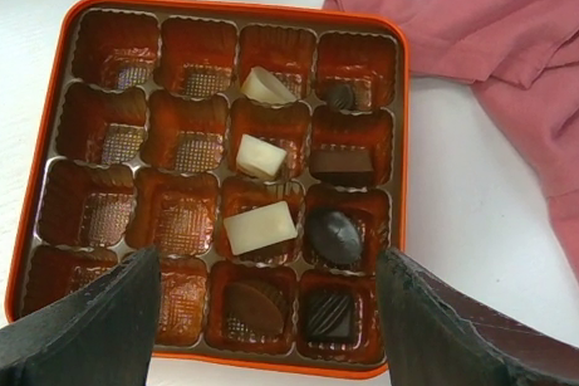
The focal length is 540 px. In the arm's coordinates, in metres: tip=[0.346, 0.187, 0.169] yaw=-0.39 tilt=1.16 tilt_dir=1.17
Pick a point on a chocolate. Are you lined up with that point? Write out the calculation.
Chocolate: at (332, 233)
Going straight down, the gripper lands at: (259, 300)
Error right in the picture ≈ 0.038 m
Error up in the picture ≈ 0.035 m
Picture right, in the arm's axes = (cos(yaw), sin(yaw)) = (cos(-0.39), sin(-0.39)) = (0.925, -0.380)
Picture up, in the arm's axes = (-sin(yaw), cos(yaw)) = (0.380, 0.925)
Move = error right · picture right + error up · picture up = 0.038 · (0.925, -0.380) + 0.035 · (0.380, 0.925) = (0.048, 0.018) m
Goal = tip + move = (0.346, 0.187) + (0.048, 0.018) = (0.394, 0.205) m
Length of the move = √(0.048² + 0.018²) = 0.051 m
Lined up (within 0.02 m)? 0.051 ≥ 0.02, so no
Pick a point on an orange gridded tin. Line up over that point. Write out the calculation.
Orange gridded tin: at (140, 182)
Going straight down, the gripper lands at: (259, 300)
Error right in the picture ≈ -0.064 m
Error up in the picture ≈ 0.060 m
Picture right, in the arm's axes = (cos(yaw), sin(yaw)) = (cos(-0.39), sin(-0.39)) = (0.925, -0.380)
Picture up, in the arm's axes = (-sin(yaw), cos(yaw)) = (0.380, 0.925)
Move = error right · picture right + error up · picture up = -0.064 · (0.925, -0.380) + 0.060 · (0.380, 0.925) = (-0.036, 0.080) m
Goal = tip + move = (0.346, 0.187) + (-0.036, 0.080) = (0.310, 0.267) m
Length of the move = √((-0.036)² + 0.080²) = 0.088 m
Already lined up (within 0.02 m)? 0.088 ≥ 0.02, so no
